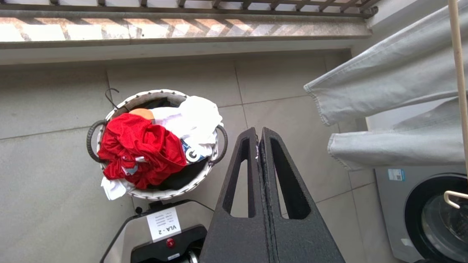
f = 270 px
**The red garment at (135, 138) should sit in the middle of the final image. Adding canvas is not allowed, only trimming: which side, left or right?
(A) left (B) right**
B

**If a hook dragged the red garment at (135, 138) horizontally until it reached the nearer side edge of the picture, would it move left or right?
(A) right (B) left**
B

